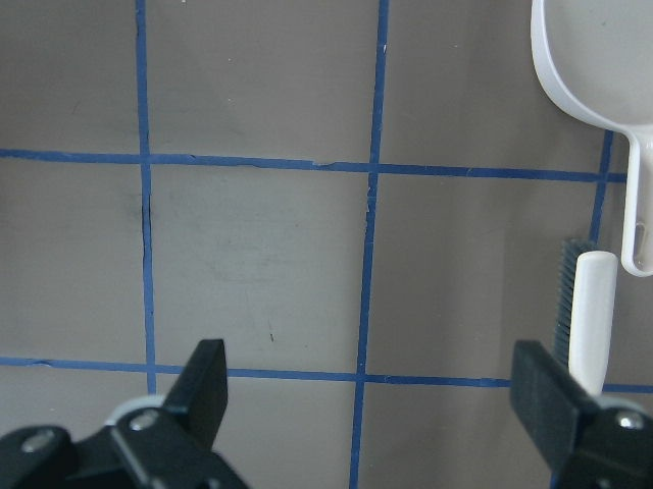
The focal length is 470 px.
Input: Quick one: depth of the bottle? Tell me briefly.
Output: No bottle in view, so I can't say.
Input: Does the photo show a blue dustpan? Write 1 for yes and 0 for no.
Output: 0
Input: At which pixel can you see the dustpan, and how far away, in inches?
Output: 602,60, 18.8 in
